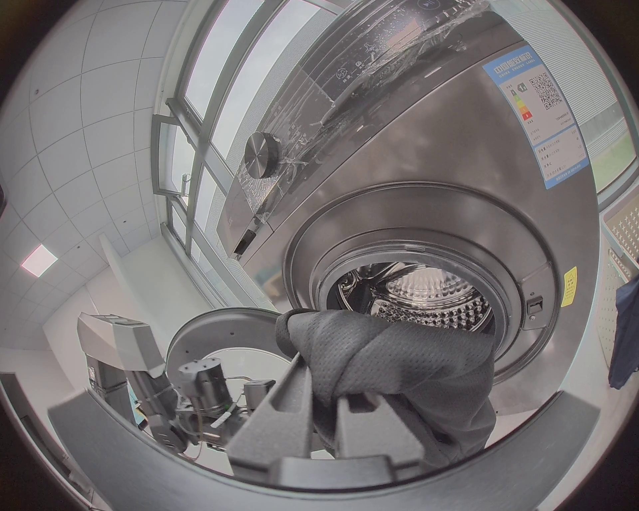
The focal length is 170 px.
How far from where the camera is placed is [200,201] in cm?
195.6

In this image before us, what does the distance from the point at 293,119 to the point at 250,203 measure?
14.4 centimetres

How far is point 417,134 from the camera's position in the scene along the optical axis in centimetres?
11.1

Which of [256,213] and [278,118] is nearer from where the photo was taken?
[278,118]

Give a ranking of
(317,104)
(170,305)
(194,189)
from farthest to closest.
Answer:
(170,305), (194,189), (317,104)

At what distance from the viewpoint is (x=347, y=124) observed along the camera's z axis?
13.2 cm

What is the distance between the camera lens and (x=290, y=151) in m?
0.171

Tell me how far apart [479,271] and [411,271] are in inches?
15.14

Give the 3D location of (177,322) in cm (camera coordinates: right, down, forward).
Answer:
(-297.6, 141.0, 283.8)

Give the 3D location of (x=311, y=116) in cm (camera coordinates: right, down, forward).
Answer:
(-0.9, -13.4, 14.0)

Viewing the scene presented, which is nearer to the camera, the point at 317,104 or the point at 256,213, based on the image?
the point at 317,104

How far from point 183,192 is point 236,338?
245.9cm

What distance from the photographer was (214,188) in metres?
1.631

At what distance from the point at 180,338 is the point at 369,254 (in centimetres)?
42.4

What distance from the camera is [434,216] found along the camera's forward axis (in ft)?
0.480

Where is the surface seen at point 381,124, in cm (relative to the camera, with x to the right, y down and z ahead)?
(5.2, -11.1, 12.0)

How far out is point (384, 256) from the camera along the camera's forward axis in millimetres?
194

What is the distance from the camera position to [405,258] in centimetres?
18.1

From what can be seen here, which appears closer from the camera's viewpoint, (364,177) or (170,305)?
(364,177)

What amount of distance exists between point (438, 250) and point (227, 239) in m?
0.389

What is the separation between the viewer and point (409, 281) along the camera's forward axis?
525 millimetres

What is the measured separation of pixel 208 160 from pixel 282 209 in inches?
64.28

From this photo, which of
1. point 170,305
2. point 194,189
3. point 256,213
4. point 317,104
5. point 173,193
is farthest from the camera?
point 170,305
